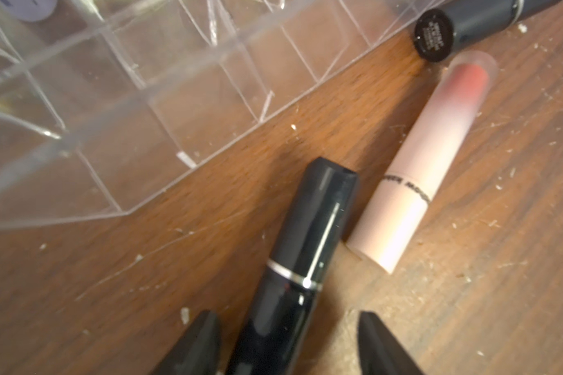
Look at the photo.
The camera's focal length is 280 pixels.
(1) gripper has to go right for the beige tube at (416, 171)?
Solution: yes
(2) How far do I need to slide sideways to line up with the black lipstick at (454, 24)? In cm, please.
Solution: right: 7.2
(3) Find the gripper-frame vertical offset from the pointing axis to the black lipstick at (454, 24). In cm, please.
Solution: up: 8.3
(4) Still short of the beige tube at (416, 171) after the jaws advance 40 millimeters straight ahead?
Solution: no
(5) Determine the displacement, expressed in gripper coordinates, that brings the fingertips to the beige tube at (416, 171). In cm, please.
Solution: right: 5.0, then up: 3.7, then forward: 3.0
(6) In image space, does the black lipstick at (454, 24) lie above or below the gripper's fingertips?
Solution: above
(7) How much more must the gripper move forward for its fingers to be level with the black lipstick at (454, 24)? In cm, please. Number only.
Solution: 6.6
